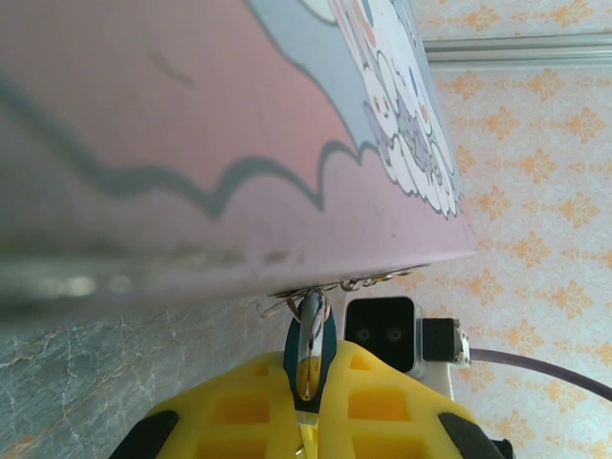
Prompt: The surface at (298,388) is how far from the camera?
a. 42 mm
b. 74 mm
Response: b

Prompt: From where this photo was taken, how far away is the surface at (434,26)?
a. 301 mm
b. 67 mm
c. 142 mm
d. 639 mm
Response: d

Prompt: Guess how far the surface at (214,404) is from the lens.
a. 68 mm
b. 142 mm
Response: a

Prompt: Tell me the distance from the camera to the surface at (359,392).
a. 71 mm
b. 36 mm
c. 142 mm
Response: a

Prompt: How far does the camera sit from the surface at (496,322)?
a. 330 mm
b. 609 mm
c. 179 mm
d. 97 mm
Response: b

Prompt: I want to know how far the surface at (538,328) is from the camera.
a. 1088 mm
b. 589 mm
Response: b

